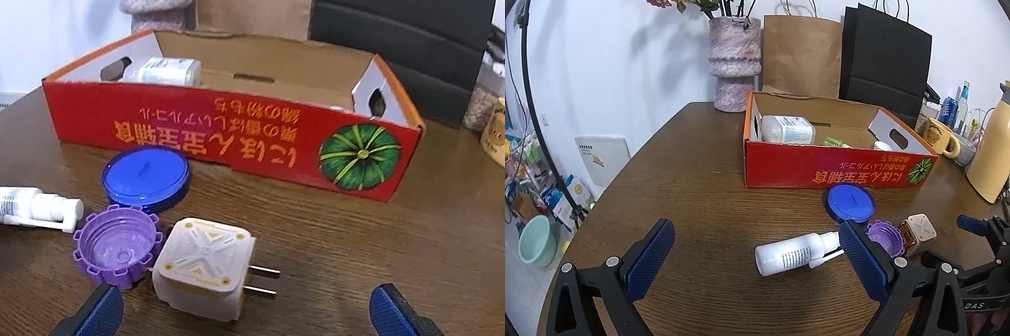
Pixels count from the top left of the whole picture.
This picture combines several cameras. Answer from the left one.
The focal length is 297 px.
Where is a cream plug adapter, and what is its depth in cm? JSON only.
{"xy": [206, 273], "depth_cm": 12.9}
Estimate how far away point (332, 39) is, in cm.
35.5
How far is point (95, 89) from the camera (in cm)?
20.6
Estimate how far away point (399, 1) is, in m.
0.290
